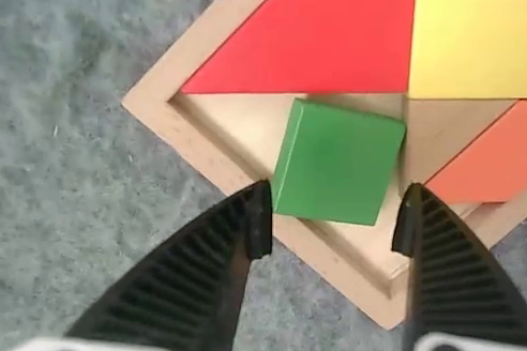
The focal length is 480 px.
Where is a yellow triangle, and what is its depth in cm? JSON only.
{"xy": [494, 14], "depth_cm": 14.3}
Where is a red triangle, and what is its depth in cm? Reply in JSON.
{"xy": [322, 14], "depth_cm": 13.9}
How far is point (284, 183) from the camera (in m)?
0.15
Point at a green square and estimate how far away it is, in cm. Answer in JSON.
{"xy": [339, 163], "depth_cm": 15.2}
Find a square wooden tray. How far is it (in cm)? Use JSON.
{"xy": [159, 103], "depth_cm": 14.4}
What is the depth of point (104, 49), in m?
0.15
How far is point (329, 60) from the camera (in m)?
0.14
